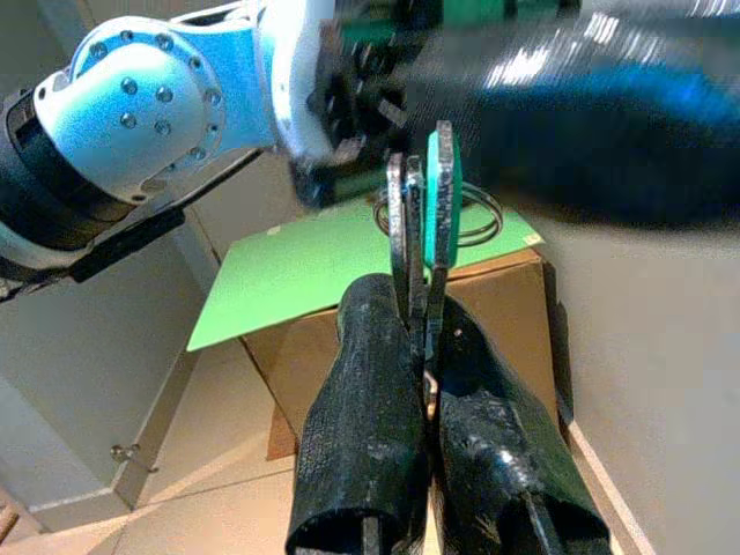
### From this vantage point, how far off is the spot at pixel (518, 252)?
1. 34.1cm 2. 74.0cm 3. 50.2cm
2

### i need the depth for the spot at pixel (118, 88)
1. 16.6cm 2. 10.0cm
1

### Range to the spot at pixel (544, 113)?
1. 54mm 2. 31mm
1

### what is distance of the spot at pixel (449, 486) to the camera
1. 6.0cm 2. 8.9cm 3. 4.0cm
1

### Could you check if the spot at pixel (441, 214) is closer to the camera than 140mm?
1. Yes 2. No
1

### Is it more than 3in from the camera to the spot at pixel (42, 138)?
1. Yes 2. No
1

